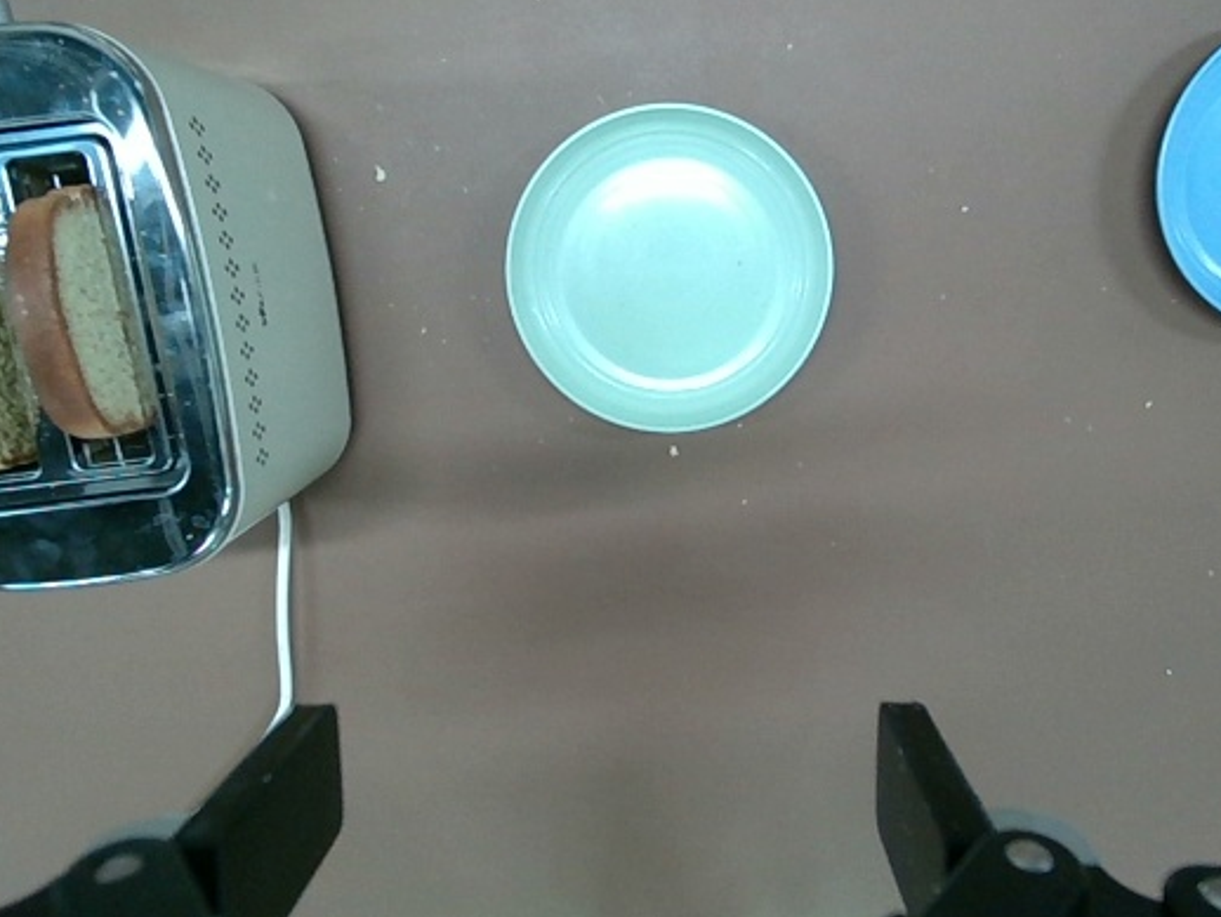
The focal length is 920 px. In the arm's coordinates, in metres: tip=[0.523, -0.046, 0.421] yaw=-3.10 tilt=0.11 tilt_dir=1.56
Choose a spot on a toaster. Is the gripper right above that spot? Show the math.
Toaster: at (27, 109)
Where the gripper would land: (657, 347)
Offset right in the picture ≈ -0.260 m
Offset up in the picture ≈ 0.135 m
Picture right, in the arm's axes = (cos(yaw), sin(yaw)) = (cos(-3.10), sin(-3.10)) = (-0.999, -0.042)
Picture up, in the arm's axes = (-sin(yaw), cos(yaw)) = (0.042, -0.999)
Move = offset right × picture right + offset up × picture up = -0.260 × (-0.999, -0.042) + 0.135 × (0.042, -0.999) = (0.265, -0.124) m
New position = tip + move = (0.523, -0.046) + (0.265, -0.124) = (0.788, -0.170) m
Distance to move = √(0.265² + (-0.124)²) = 0.293 m
Lined up (within 0.02 m)? 0.293 ≥ 0.02, so no
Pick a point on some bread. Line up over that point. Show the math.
Bread: at (74, 319)
Where the gripper would land: (657, 347)
Offset right in the picture ≈ -0.227 m
Offset up in the picture ≈ 0.050 m
Picture right, in the arm's axes = (cos(yaw), sin(yaw)) = (cos(-3.10), sin(-3.10)) = (-0.999, -0.042)
Picture up, in the arm's axes = (-sin(yaw), cos(yaw)) = (0.042, -0.999)
Move = offset right × picture right + offset up × picture up = -0.227 × (-0.999, -0.042) + 0.050 × (0.042, -0.999) = (0.229, -0.040) m
New position = tip + move = (0.523, -0.046) + (0.229, -0.040) = (0.752, -0.086) m
Distance to move = √(0.229² + (-0.040)²) = 0.232 m
Lined up already (within 0.02 m)? 0.232 ≥ 0.02, so no
